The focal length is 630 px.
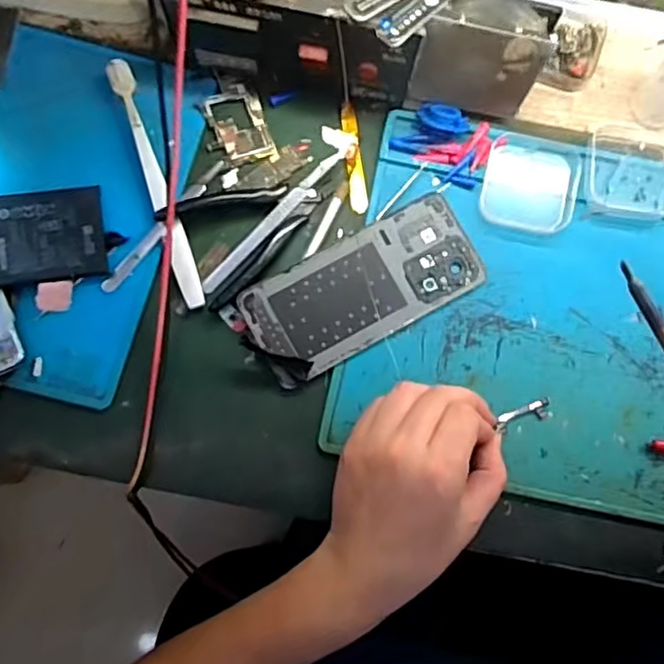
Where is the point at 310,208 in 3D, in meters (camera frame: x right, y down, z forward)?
(-0.014, -0.085, 0.431)

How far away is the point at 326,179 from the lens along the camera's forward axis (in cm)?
43.4

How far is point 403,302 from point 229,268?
4.68 inches

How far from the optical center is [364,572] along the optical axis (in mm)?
341

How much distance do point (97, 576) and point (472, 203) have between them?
102.4 centimetres

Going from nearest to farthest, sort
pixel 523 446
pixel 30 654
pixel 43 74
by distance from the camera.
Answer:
pixel 523 446 → pixel 43 74 → pixel 30 654

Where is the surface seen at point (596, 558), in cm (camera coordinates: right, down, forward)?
(16.6, 14.2, 39.1)

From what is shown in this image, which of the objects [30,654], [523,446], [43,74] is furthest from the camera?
[30,654]

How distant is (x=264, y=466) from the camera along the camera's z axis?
0.394 metres

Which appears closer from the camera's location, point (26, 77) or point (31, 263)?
point (31, 263)

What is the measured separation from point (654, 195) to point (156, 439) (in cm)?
37.5

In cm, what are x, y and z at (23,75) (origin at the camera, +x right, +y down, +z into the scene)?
(-22.0, -18.3, 44.6)

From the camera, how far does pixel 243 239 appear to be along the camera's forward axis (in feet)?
1.398

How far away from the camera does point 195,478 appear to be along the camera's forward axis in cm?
39.1

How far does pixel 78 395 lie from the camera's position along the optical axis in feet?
1.305

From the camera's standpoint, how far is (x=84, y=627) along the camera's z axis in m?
1.121

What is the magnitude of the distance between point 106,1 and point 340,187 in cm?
22.1

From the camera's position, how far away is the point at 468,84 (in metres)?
0.431

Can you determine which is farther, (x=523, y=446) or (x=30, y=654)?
(x=30, y=654)

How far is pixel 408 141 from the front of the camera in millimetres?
443

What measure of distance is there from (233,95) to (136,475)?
0.269 metres

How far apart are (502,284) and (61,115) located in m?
0.327
